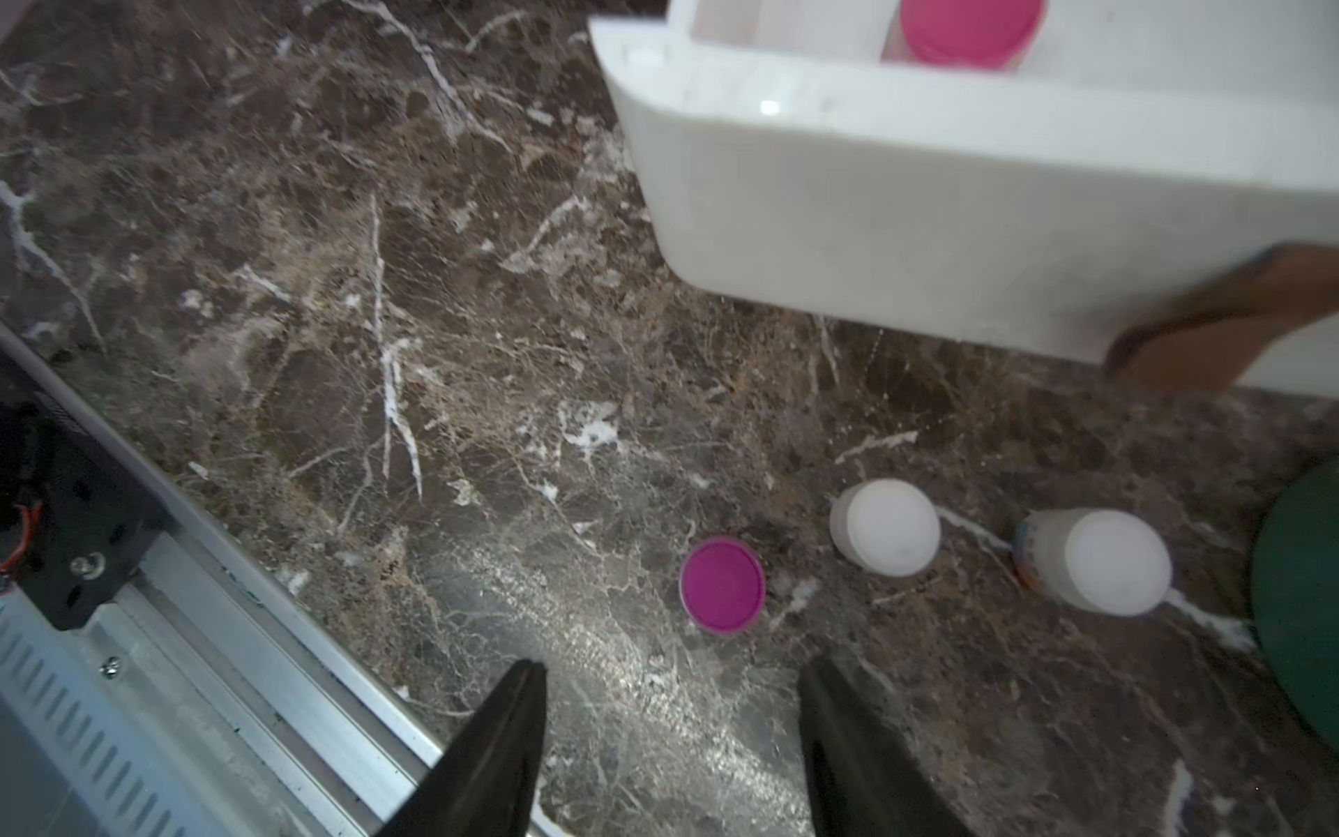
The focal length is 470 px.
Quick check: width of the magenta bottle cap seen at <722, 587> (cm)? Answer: 3.2 cm.
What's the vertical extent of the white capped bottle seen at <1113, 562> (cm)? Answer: 3.4 cm.
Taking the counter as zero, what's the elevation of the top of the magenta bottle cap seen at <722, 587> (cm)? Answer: 3.4 cm.
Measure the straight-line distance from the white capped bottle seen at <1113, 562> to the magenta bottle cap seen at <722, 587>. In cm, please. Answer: 13.5 cm.
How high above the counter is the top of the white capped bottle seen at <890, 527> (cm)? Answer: 3.4 cm.
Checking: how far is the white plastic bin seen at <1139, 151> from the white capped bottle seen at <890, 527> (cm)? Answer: 12.6 cm.
